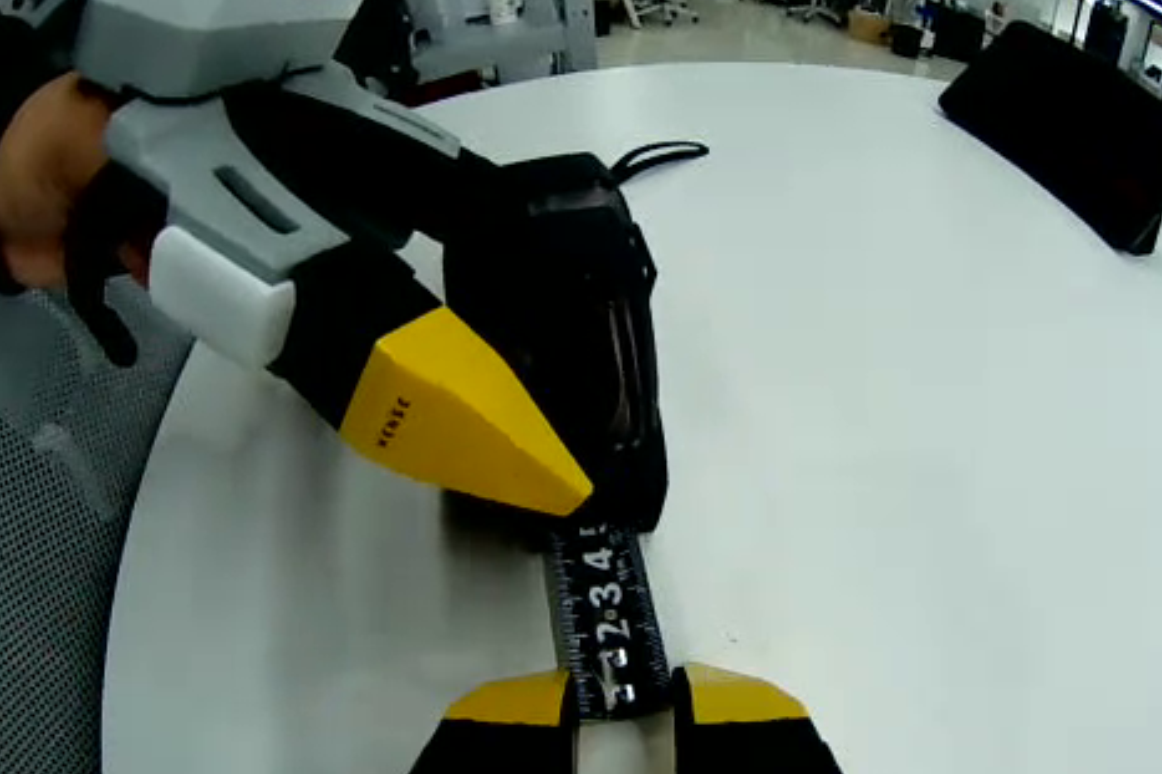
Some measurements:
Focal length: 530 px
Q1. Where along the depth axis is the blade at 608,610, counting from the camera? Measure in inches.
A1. 4.7 in.

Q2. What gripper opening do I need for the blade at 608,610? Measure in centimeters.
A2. 2.4 cm.

